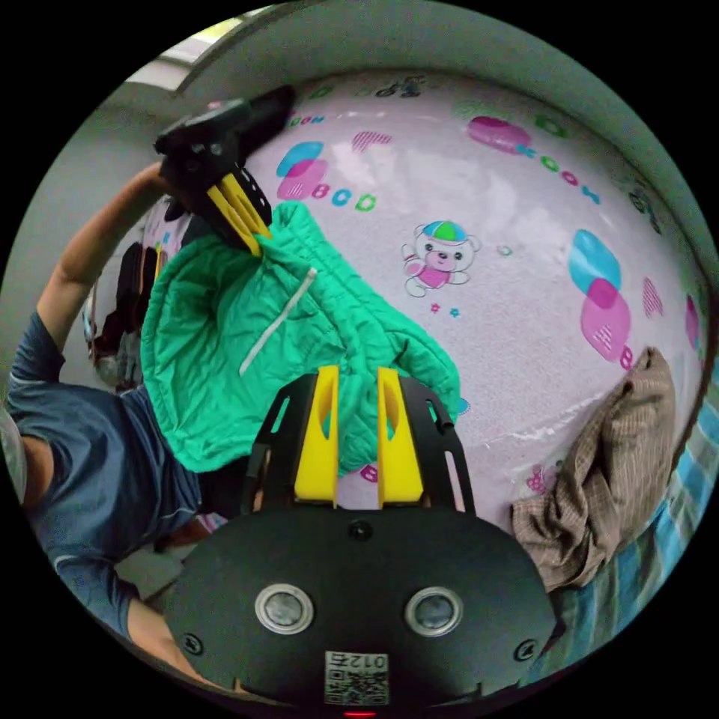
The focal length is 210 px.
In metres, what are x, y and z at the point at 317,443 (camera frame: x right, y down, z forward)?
(-0.015, 0.029, 0.074)

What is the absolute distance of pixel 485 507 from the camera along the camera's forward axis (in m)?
0.251

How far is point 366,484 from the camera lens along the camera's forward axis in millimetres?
334

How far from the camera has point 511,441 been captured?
23.4 centimetres

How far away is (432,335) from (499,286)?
4.39 inches

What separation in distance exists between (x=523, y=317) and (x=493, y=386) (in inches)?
3.85

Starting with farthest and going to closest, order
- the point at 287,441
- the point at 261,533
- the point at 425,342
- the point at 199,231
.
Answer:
the point at 199,231
the point at 425,342
the point at 287,441
the point at 261,533

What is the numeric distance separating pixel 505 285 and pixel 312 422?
27.6 centimetres

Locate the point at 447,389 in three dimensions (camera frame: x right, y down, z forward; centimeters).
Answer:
(9.8, 2.5, 21.5)

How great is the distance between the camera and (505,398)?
234mm

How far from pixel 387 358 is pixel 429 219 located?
208 mm

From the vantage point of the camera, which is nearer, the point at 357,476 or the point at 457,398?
the point at 457,398

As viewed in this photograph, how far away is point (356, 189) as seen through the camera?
273 millimetres

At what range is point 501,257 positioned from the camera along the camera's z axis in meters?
0.213

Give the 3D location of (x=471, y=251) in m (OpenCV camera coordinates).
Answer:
(0.149, -0.149, 0.227)

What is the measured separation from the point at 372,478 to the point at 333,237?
389 mm

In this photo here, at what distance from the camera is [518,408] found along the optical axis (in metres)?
0.227

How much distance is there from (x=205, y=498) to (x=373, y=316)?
0.463 meters

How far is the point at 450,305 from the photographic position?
0.248 m

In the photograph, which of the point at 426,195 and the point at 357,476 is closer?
the point at 426,195

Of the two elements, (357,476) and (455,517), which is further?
(357,476)

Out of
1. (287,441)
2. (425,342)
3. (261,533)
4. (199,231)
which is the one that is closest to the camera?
(261,533)

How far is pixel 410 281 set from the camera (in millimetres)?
264
